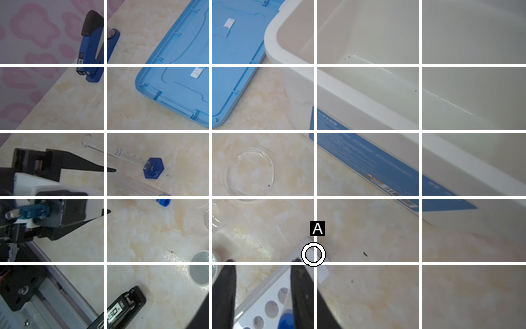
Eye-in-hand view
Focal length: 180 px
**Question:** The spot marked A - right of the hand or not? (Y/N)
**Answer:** Y.

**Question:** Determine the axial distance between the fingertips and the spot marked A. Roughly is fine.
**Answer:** About 4 in.

